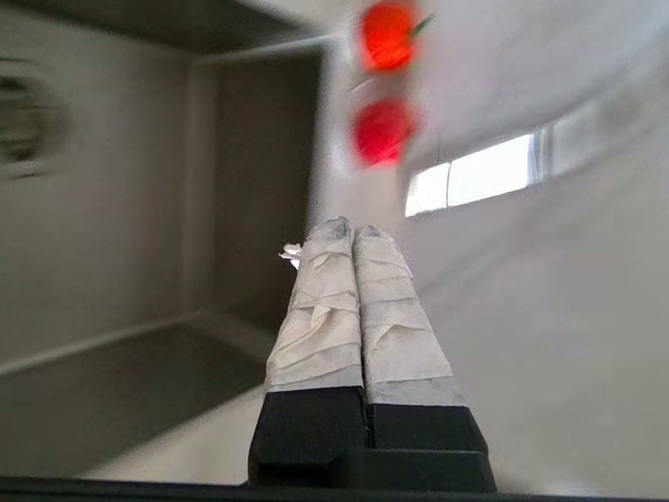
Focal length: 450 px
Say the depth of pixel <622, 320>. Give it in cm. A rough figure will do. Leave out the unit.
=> 52
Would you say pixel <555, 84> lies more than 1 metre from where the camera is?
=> no
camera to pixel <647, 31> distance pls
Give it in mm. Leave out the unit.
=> 476
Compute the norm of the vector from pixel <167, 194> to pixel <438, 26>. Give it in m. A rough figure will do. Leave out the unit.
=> 0.42
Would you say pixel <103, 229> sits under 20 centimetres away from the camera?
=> no
